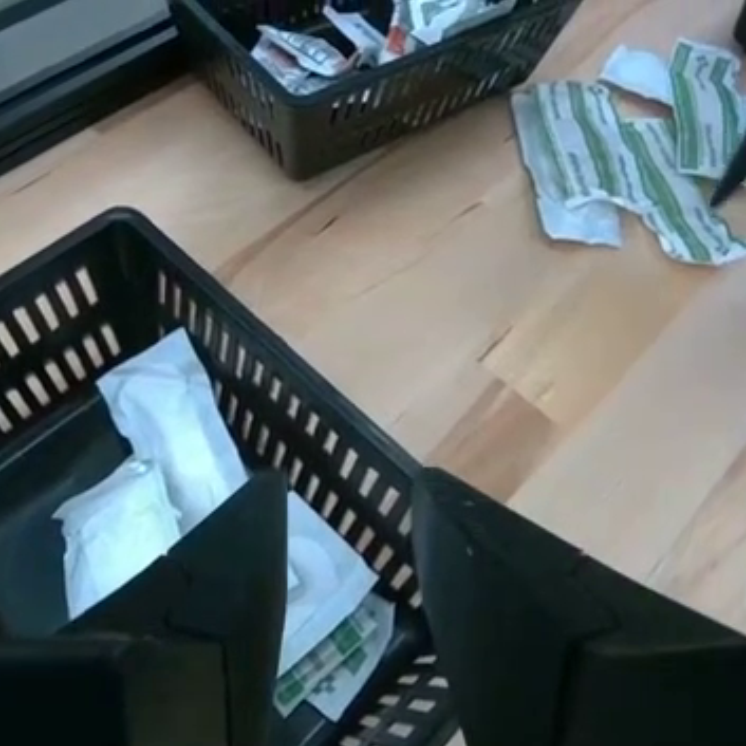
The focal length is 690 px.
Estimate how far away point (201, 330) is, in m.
0.197
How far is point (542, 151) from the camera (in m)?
0.291
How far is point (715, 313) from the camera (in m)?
0.255
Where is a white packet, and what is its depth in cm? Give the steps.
Pixel: (121, 525)
Edge pixels: (63, 565), (166, 494)
Apparent size = sqrt((166 - 63)^2 + (565 - 494)^2) = 125 px
Actual size ≈ 3.3 cm
Depth = focal length * actual size / apparent size = 690 * 3.3 / 125 = 18.2 cm
